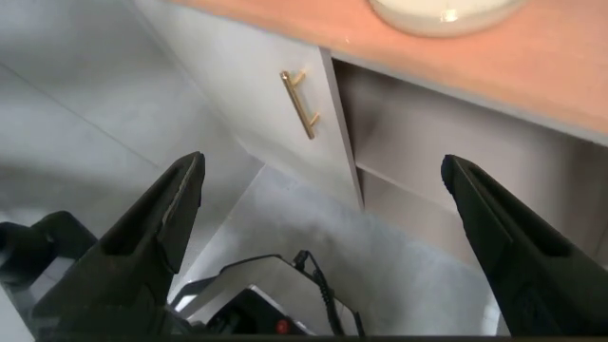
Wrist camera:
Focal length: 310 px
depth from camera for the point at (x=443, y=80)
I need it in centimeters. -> It's roughly 23.4 centimetres from the lens.
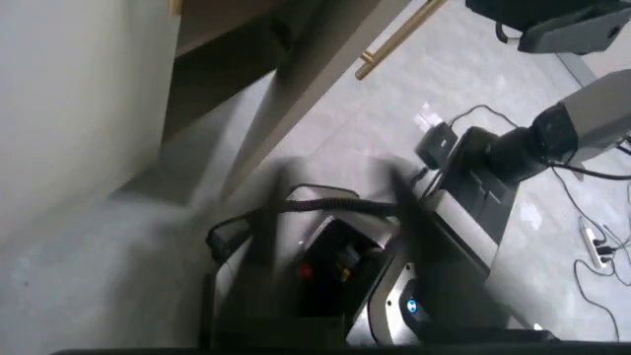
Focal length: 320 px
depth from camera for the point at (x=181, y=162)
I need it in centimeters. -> It's roughly 73.8 centimetres from the lens.
